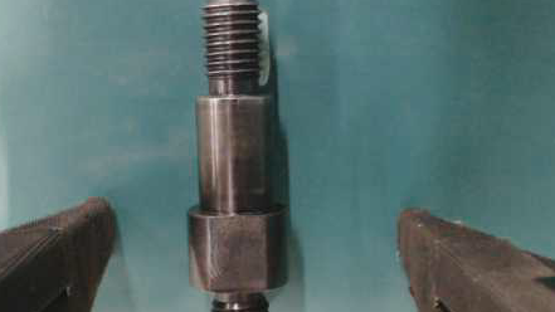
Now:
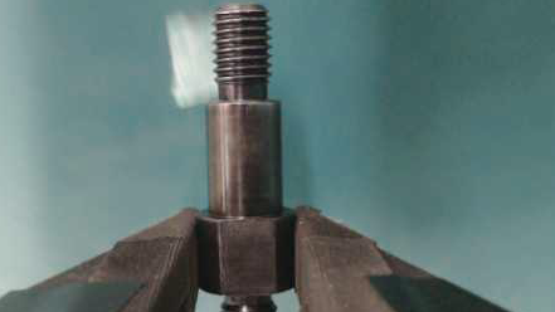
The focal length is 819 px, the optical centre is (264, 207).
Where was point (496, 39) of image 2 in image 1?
out of view
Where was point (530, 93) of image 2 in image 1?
out of view
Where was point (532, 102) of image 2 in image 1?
out of view
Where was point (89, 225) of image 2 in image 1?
hidden
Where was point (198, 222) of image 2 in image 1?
moved
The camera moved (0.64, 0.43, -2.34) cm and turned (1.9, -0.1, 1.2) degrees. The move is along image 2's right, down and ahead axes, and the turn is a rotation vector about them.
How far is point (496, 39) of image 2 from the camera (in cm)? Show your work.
Same point in image 1: out of view, so can't triangulate
Estimated depth ≈ 18.4 cm
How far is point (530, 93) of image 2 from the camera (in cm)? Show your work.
Same point in image 1: out of view, so can't triangulate
Estimated depth ≈ 18.8 cm
